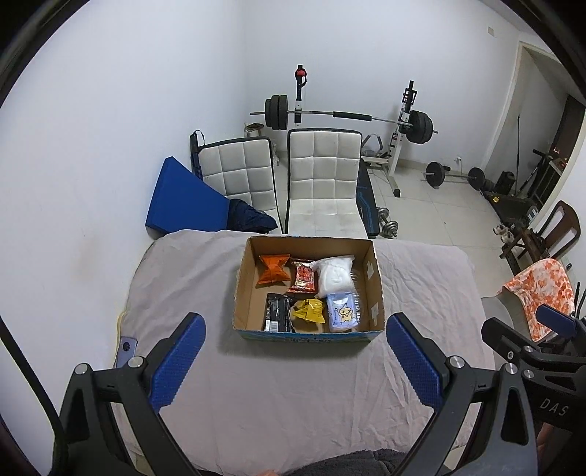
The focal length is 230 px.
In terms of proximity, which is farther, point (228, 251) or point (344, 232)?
point (344, 232)

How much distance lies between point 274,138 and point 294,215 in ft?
4.21

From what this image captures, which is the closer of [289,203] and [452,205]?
[289,203]

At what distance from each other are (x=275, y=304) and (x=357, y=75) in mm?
2051

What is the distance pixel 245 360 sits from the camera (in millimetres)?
489

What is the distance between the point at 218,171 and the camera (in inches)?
40.77

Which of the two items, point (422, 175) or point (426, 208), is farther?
point (422, 175)

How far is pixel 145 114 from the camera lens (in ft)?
1.79

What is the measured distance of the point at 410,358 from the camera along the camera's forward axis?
0.08 metres

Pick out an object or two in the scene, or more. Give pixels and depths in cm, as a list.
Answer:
- white bag (334, 275): 56.6 cm
- red packet (303, 276): 59.9 cm
- pale blue pouch (342, 312): 53.3 cm
- black packet (278, 312): 54.8 cm
- orange packet (274, 269): 58.6 cm
- blue cushion (180, 197): 78.1 cm

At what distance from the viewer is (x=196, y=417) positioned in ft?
1.27

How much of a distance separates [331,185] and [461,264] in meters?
0.82

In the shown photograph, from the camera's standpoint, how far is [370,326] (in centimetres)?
53.0

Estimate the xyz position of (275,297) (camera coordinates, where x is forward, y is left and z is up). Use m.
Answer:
(0.579, 0.049, -0.129)

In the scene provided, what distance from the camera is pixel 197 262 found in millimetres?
647

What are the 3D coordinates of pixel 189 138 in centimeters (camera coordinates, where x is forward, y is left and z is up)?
(89.7, 49.6, 52.0)

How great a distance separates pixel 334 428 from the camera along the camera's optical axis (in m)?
0.39

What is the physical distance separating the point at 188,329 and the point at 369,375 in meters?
0.51
